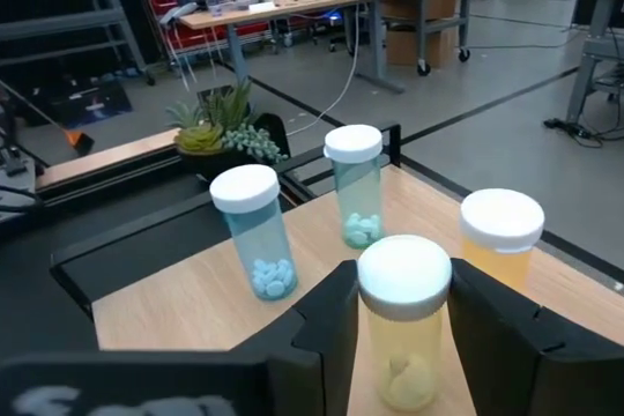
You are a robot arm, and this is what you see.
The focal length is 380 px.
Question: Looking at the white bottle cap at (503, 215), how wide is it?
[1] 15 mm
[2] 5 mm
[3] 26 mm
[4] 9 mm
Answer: 3

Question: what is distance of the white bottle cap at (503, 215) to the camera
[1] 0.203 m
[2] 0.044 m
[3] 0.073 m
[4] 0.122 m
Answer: 4

